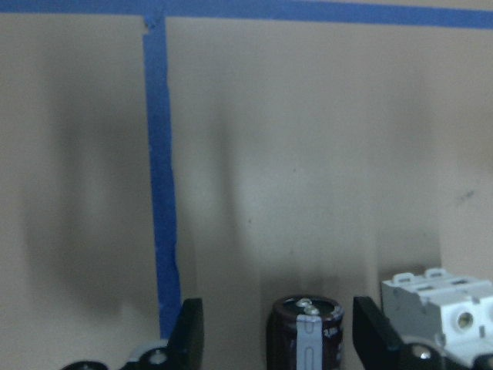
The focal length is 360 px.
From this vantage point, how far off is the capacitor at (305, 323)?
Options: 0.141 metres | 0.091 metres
0.141 metres
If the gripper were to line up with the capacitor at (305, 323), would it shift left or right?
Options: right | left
right
